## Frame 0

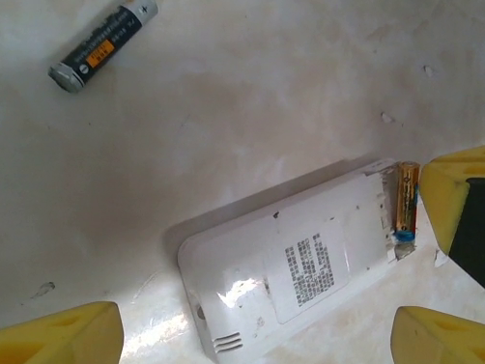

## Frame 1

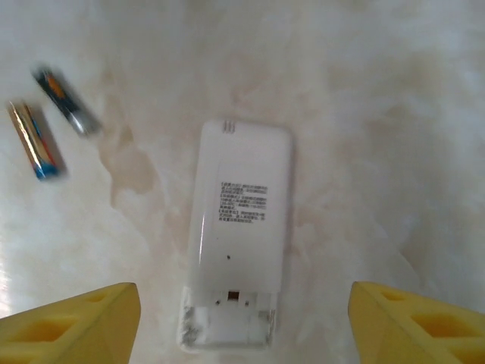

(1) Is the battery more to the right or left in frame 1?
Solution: left
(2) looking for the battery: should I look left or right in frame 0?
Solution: left
